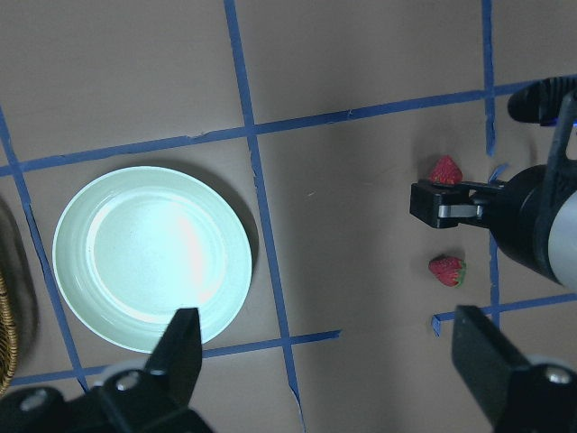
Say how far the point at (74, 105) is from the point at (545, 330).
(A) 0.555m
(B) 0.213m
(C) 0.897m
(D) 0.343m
A
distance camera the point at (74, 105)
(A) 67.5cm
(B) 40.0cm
B
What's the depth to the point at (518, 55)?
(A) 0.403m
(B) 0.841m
A
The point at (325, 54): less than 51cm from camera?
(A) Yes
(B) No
A
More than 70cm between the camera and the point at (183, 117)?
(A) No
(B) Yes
A
